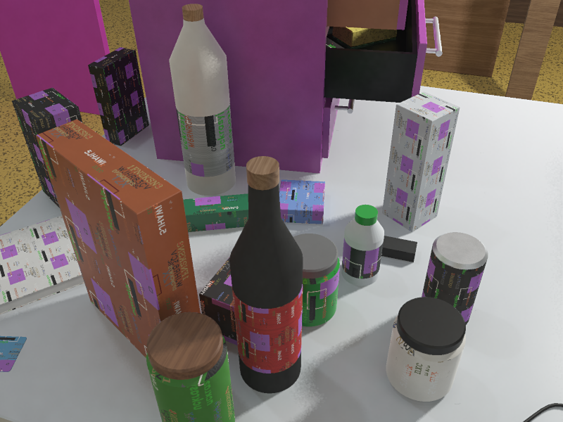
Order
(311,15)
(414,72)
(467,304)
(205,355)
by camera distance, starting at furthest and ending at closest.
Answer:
(414,72)
(311,15)
(467,304)
(205,355)

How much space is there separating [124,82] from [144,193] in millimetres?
604

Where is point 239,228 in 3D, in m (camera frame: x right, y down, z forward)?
(-0.068, 0.029, 0.899)

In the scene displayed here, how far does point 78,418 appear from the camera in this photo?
63.9 cm

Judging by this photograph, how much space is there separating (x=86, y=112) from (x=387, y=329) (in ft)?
6.944

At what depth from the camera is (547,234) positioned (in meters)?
0.880

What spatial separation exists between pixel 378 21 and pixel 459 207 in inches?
13.12

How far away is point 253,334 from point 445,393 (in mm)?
240

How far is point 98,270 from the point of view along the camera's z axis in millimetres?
678

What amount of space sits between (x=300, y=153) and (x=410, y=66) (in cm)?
24.2

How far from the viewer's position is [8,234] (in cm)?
86.7

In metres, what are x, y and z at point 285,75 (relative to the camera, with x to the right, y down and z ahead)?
(0.006, -0.222, 0.911)

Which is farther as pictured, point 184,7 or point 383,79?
point 383,79

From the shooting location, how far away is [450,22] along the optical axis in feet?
8.627

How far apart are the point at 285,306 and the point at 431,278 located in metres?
0.222

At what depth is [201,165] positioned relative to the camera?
0.931 metres

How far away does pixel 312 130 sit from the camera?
0.966 m

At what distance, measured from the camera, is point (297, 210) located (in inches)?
35.13

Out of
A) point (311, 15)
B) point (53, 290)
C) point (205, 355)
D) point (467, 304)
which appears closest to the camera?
point (205, 355)

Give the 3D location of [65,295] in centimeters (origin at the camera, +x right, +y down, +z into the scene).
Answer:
(-30.6, 12.0, 78.9)

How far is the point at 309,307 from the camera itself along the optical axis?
709 millimetres

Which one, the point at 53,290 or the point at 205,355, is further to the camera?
the point at 53,290
